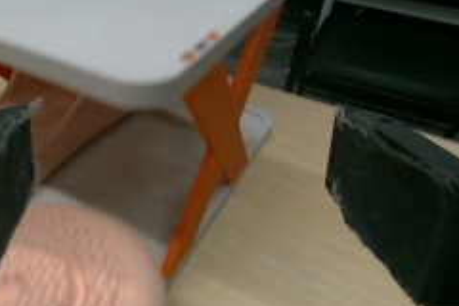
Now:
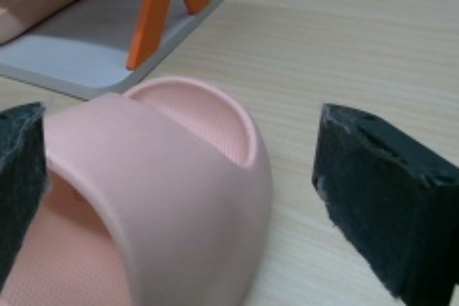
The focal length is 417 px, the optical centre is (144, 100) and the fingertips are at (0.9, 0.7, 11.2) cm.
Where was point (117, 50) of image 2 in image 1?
[147, 238]
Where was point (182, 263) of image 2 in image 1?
out of view
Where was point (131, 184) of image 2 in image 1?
out of view
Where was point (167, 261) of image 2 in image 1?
out of view
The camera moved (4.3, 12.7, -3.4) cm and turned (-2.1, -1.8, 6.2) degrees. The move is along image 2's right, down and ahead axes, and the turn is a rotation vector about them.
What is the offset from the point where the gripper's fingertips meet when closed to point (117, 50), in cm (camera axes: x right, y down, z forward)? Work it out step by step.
Same point in image 1: (147, 238)
Lens distortion: small
With the camera's turn undone = (147, 238) rotated by (2.1, 1.8, -6.2) degrees = (174, 220)
Shift in y = 220 - 50 = 170 px
Pixels from centre = 220 - 100 = 120 px
Depth = (focal length * move down - pixels from centre * move ahead) / shift = (417 * 12.7 - 120 * (-3.4)) / 170 = (5295.9 - (-408)) / 170 = 5703.9 / 170 = 33.6 cm
Right of the camera = (x - centre x) * depth / focal length = (117 - 144) * 33.6 / 417 = -2.2 cm
Down from the camera = (y - centre y) * depth / focal length = (50 - 100) * 33.6 / 417 = -4.0 cm
From the fingertips = (right, down, depth) - fingertips = (-2.2, -4.0, 33.6) - (0.9, 0.7, 11.2) = (-3.1, -4.7, 22.4) cm
If I closed now, would that point be between the fingertips? no
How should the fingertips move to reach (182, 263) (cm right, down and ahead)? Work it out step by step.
Same point in image 1: out of view, so can't triangulate
Depth by eye ~ 13.6 cm
Right of the camera = (x - centre x) * depth / focal length = (182 - 144) * 13.6 / 417 = 1.2 cm
Down from the camera = (y - centre y) * depth / focal length = (263 - 100) * 13.6 / 417 = 5.3 cm
From the fingertips = (right, down, depth) - fingertips = (1.2, 5.3, 13.6) - (0.9, 0.7, 11.2) = (0.3, 4.6, 2.4) cm
If I closed now, would that point be between the fingertips? no
